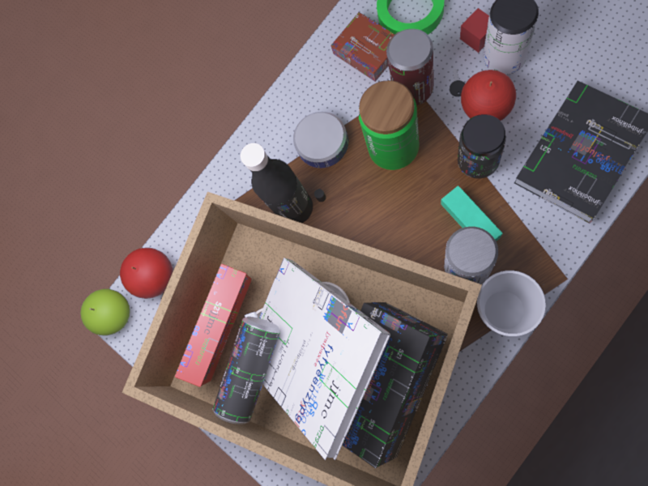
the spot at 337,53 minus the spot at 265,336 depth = 21 cm
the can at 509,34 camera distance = 83 cm
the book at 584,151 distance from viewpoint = 87 cm
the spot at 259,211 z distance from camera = 84 cm
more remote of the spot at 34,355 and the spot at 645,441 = The spot at 34,355
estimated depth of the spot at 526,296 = 83 cm
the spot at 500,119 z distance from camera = 89 cm
